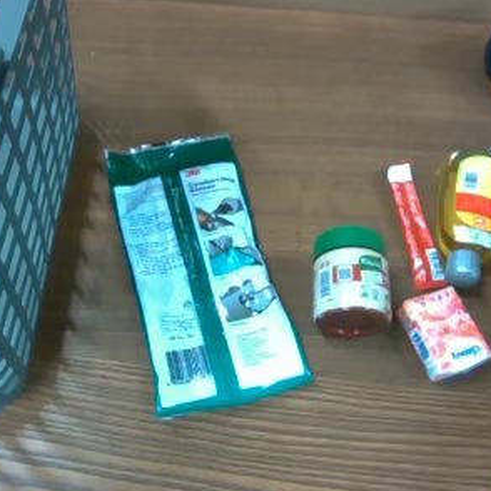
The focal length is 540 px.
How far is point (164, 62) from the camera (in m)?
0.663
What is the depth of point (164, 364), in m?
0.472
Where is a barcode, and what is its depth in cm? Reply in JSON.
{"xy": [187, 361], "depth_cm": 47.5}
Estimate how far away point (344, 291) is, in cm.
45.6
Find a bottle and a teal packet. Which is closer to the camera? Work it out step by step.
Bottle: pixel (473, 174), depth ≈ 54.2 cm
Teal packet: pixel (221, 334), depth ≈ 48.7 cm
Compare the depths: 48.7 < 54.2
Answer: teal packet
